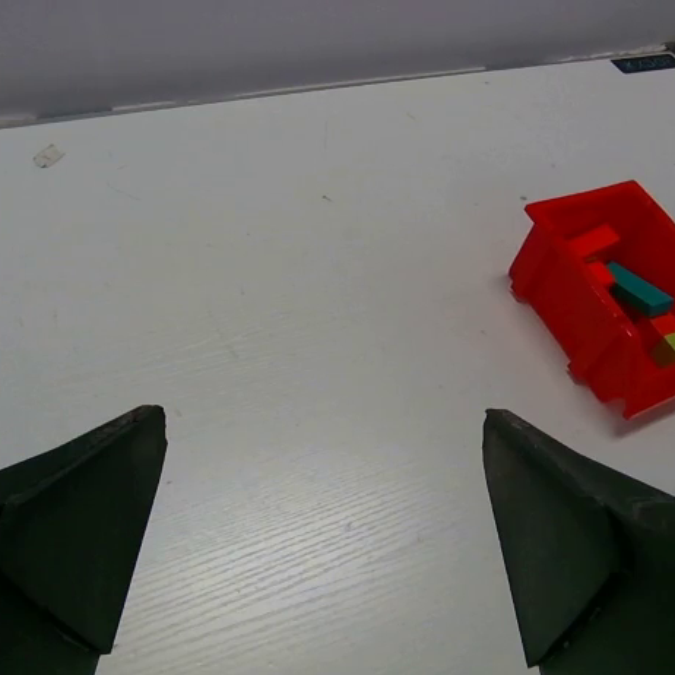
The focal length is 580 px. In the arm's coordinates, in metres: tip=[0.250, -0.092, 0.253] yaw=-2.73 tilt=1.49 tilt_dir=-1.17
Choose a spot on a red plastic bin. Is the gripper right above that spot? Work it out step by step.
Red plastic bin: at (607, 346)
Going straight down, the gripper lands at: (275, 611)
Error right in the image: about 0.232 m
Error up in the image: about 0.181 m
Image right, in the arm's axes = (cos(yaw), sin(yaw)) = (cos(-2.73), sin(-2.73)) = (-0.916, -0.400)
Image up, in the arm's axes = (-sin(yaw), cos(yaw)) = (0.400, -0.916)
Move = error right * image right + error up * image up = 0.232 * (-0.916, -0.400) + 0.181 * (0.400, -0.916) = (-0.140, -0.259) m
Target = tip + move = (0.250, -0.092) + (-0.140, -0.259) = (0.110, -0.351) m
Length of the move = sqrt((-0.140)^2 + (-0.259)^2) = 0.294 m
Lined up (within 0.02 m)? 0.294 >= 0.02, so no
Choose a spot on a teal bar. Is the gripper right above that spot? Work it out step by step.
Teal bar: at (630, 288)
Going straight down, the gripper lands at: (275, 611)
Error right in the image: about 0.286 m
Error up in the image: about 0.262 m
Image right, in the arm's axes = (cos(yaw), sin(yaw)) = (cos(-2.73), sin(-2.73)) = (-0.916, -0.400)
Image up, in the arm's axes = (-sin(yaw), cos(yaw)) = (0.400, -0.916)
Move = error right * image right + error up * image up = 0.286 * (-0.916, -0.400) + 0.262 * (0.400, -0.916) = (-0.157, -0.354) m
Target = tip + move = (0.250, -0.092) + (-0.157, -0.354) = (0.093, -0.446) m
Length of the move = sqrt((-0.157)^2 + (-0.354)^2) = 0.387 m
Lined up (within 0.02 m)? 0.387 >= 0.02, so no
